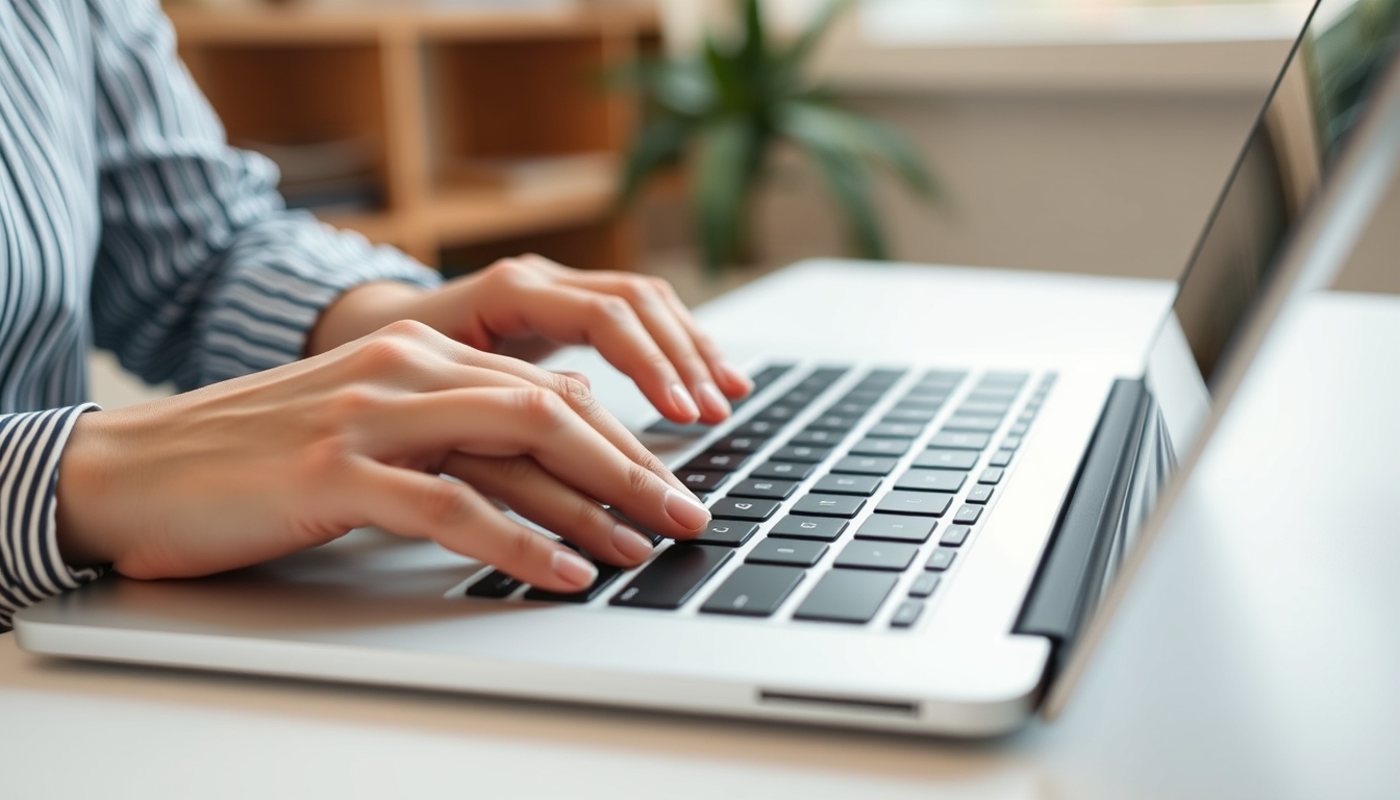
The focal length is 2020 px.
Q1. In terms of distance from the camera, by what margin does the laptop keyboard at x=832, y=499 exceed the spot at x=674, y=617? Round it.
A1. 10 centimetres.

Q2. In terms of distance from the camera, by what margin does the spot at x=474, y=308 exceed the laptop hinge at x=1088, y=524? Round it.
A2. 21 centimetres.

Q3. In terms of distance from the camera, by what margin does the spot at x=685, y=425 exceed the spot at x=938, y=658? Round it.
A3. 25 centimetres.

